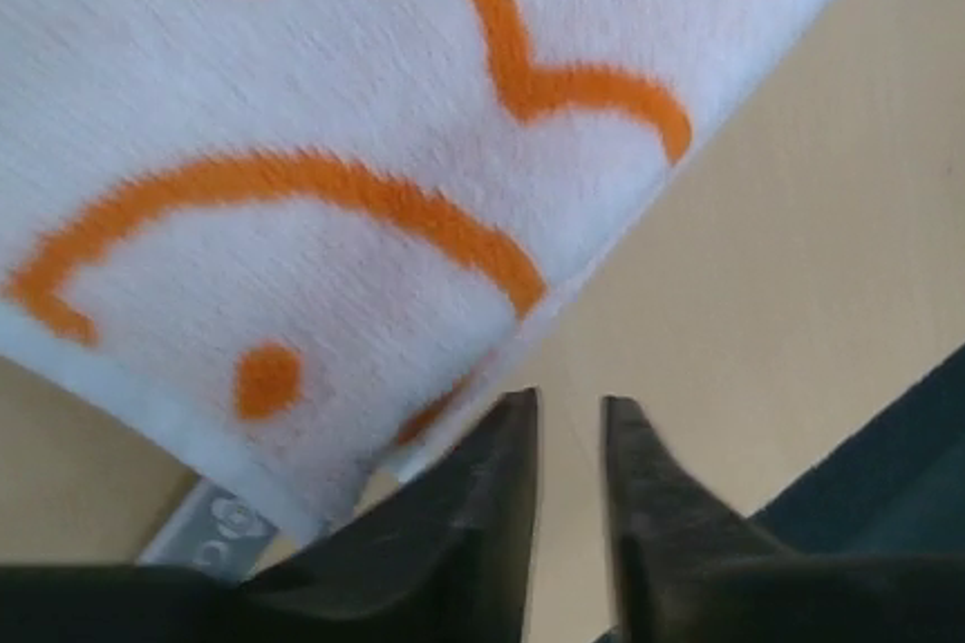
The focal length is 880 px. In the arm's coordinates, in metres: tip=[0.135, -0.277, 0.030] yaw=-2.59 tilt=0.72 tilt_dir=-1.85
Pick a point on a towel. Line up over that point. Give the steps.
Towel: pixel (289, 77)
Spot straight below the gripper: (512, 364)
Error right in the image ≈ -0.032 m
Error up in the image ≈ 0.056 m
Image right, in the arm's axes = (cos(yaw), sin(yaw)) = (cos(-2.59), sin(-2.59)) = (-0.852, -0.524)
Image up, in the arm's axes = (-sin(yaw), cos(yaw)) = (0.524, -0.852)
Move = error right × image right + error up × image up = -0.032 × (-0.852, -0.524) + 0.056 × (0.524, -0.852) = (0.057, -0.031) m
Target = tip + move = (0.135, -0.277) + (0.057, -0.031) = (0.192, -0.308) m
Length of the move = √(0.057² + (-0.031)²) = 0.065 m
Lined up before moving (within 0.02 m)? 0.065 ≥ 0.02, so no
